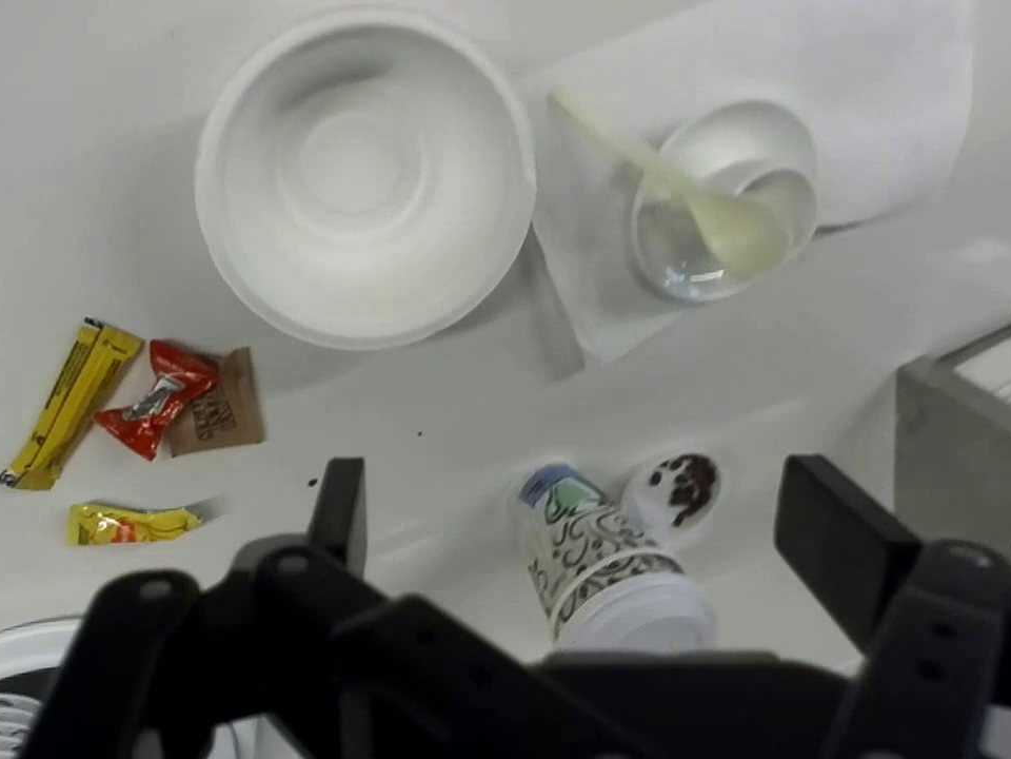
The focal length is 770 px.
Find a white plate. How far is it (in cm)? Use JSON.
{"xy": [363, 179], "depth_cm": 39.6}
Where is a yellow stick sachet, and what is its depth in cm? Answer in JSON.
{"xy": [73, 406], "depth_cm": 40.4}
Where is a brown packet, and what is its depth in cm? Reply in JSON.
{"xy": [222, 406], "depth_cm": 43.3}
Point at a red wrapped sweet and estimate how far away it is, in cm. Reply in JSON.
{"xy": [161, 400], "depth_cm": 41.5}
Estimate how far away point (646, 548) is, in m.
0.427
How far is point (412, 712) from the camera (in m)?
0.085
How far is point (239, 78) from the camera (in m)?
0.309
